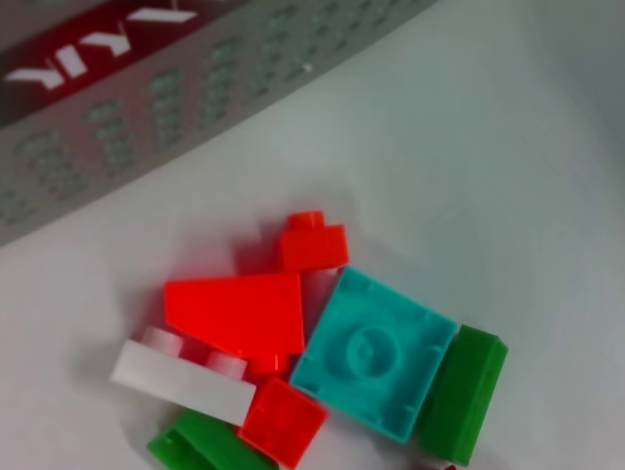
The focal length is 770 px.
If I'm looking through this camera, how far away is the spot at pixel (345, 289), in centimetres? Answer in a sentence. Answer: From where the picture was taken, the spot at pixel (345, 289) is about 18.6 centimeters away.
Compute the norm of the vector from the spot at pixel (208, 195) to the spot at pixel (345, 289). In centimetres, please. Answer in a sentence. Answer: The distance of the spot at pixel (208, 195) from the spot at pixel (345, 289) is about 4.1 centimeters.
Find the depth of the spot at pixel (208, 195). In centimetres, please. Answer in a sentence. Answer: The camera sees the spot at pixel (208, 195) at a depth of 19.0 centimeters.
